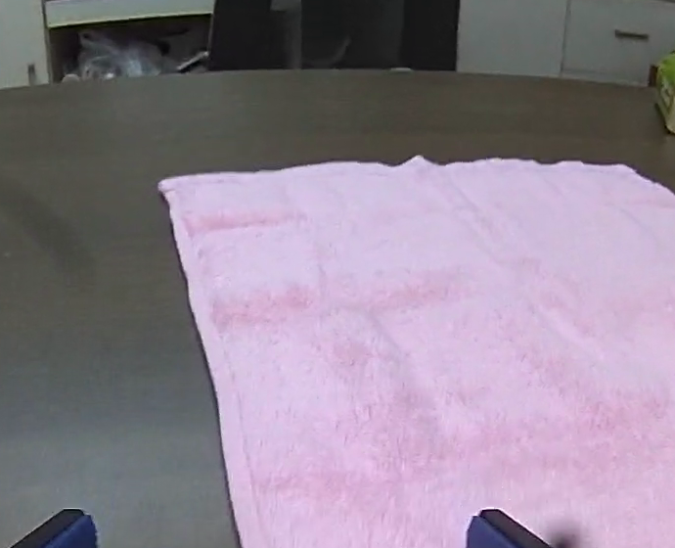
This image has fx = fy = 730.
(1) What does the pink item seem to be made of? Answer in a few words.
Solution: Soft, fluffy fabric
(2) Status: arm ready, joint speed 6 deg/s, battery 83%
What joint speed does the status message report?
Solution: The reported joint speed is 6 deg/s.
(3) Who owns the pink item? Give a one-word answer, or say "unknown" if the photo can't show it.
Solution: Unknown
(4) Length of the straight line joining the pink towel at x=512, y=361 and the spot at x=439, y=342?
Solution: 2.9 cm
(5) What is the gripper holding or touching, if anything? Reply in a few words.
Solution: Nothing that can be seen
